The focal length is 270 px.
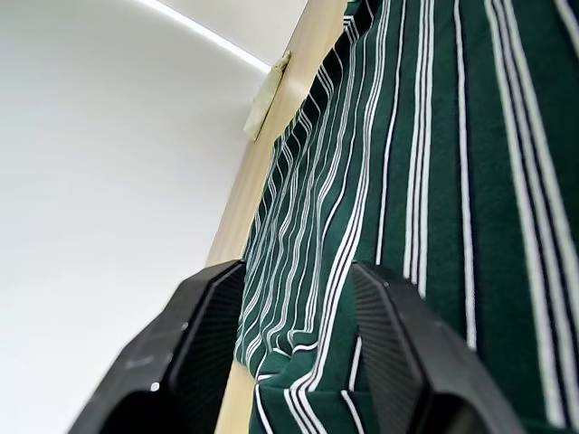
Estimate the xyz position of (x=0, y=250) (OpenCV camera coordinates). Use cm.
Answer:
(-56.3, 2.9, 51.8)

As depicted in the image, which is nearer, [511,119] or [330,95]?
[511,119]

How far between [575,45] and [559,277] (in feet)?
0.25

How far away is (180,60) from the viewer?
0.82 meters

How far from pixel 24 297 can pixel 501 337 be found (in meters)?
0.73

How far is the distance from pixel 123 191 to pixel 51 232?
0.17 meters

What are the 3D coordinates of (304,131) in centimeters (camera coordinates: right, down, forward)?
(1.5, -13.6, 36.0)

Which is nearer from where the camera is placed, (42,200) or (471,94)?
(471,94)

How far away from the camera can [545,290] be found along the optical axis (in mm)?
75

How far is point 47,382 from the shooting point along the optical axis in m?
0.50

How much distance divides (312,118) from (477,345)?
32.0 cm

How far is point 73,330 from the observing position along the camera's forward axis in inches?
21.38

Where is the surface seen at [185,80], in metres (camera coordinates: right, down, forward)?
(-0.320, -0.455, 0.812)

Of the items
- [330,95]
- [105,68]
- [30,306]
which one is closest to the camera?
[330,95]

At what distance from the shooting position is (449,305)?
97 millimetres

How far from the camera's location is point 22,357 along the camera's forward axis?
0.49 m

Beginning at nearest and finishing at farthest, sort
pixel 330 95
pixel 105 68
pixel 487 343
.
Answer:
1. pixel 487 343
2. pixel 330 95
3. pixel 105 68

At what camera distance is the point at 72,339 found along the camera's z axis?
1.767 ft

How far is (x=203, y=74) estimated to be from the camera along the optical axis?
33.18 inches

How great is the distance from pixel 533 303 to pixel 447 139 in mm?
77

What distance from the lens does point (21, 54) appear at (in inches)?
24.65

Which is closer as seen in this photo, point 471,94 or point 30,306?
point 471,94

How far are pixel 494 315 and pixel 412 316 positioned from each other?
39mm
